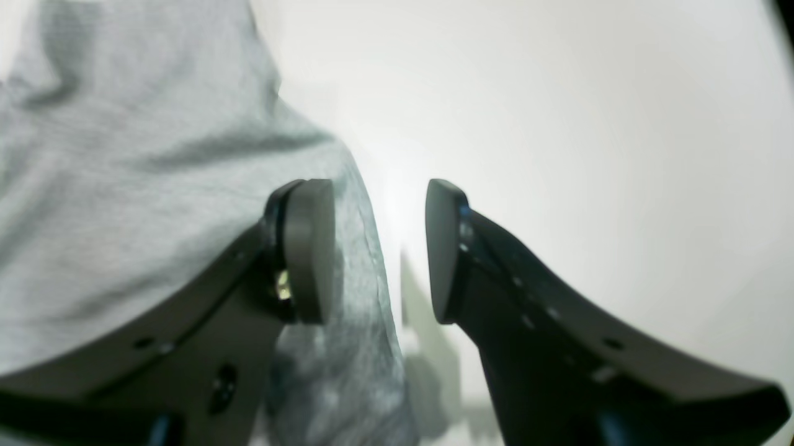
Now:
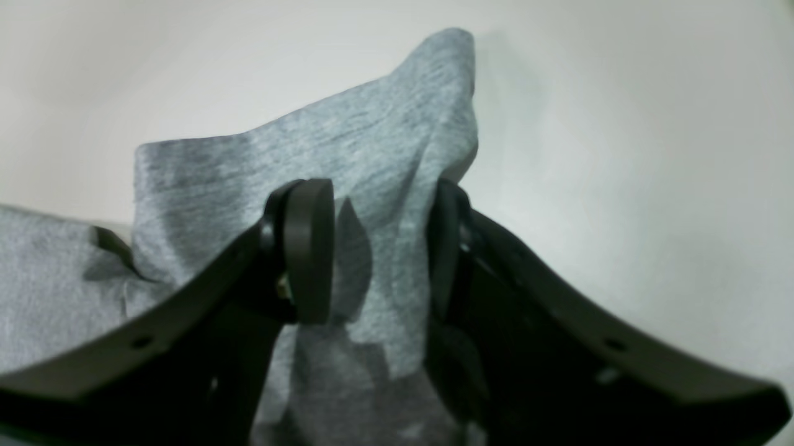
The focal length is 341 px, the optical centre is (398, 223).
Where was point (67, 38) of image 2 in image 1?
out of view
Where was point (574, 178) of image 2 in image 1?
[305, 41]
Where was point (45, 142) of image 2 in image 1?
out of view
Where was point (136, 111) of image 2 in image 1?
out of view
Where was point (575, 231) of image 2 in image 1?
[304, 64]
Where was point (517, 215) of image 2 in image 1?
[279, 56]
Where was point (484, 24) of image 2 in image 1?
out of view
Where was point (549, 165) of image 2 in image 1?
[295, 34]
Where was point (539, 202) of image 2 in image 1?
[289, 50]
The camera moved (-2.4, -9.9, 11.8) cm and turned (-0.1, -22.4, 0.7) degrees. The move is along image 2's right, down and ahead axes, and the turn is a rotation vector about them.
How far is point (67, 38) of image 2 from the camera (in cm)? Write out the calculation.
Match in image 1: out of view, so can't triangulate
Estimated depth: about 18.7 cm
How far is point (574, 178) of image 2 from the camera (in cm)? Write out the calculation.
Match in image 1: (305, 41)
Lens distortion: small
Without the rotation = (305, 41) rotated by (0.1, 22.4, -0.7) degrees = (439, 46)
Parallax in x = 439 - 574 = -135 px
Pixels from centre = 439 - 398 = 41 px
Depth = (focal length * move right - pixels from centre * move ahead) / parallax = (341 * (-2.4) - 41 * 11.8) / (-135) = (-818.4 - 483.8) / (-135) = -1302.2 / (-135) = 9.6 cm
